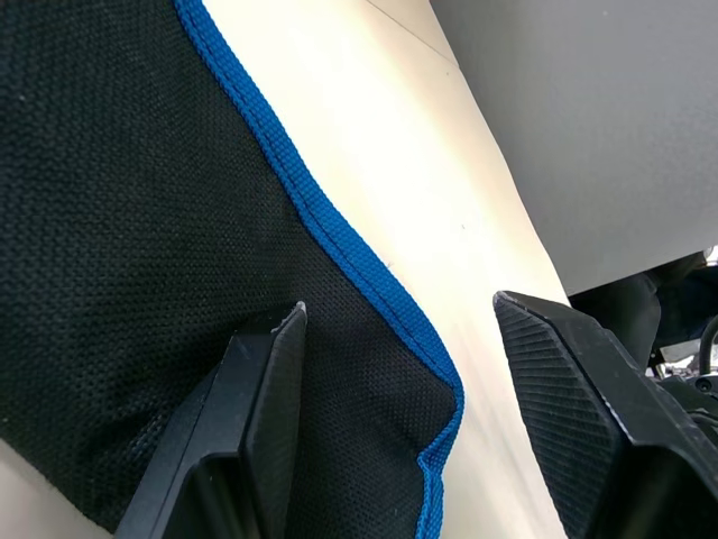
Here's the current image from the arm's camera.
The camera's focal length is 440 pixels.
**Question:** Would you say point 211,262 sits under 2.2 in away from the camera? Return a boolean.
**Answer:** false

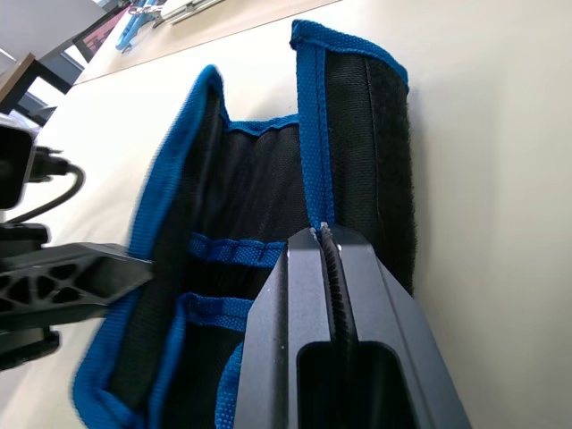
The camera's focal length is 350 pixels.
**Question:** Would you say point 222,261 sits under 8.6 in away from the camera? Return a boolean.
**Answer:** true

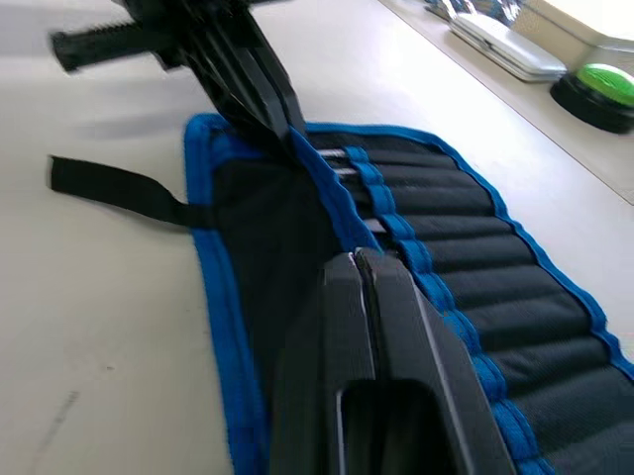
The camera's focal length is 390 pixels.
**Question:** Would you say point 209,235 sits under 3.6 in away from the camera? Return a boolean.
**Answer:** false

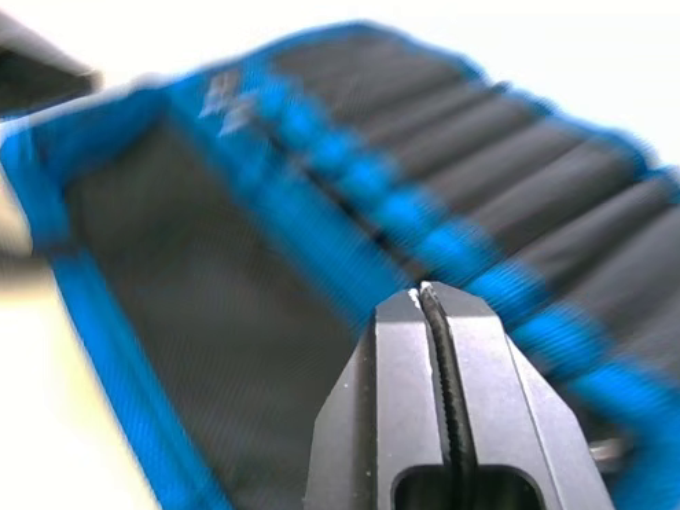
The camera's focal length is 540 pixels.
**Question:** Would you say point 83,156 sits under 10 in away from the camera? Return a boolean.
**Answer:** true

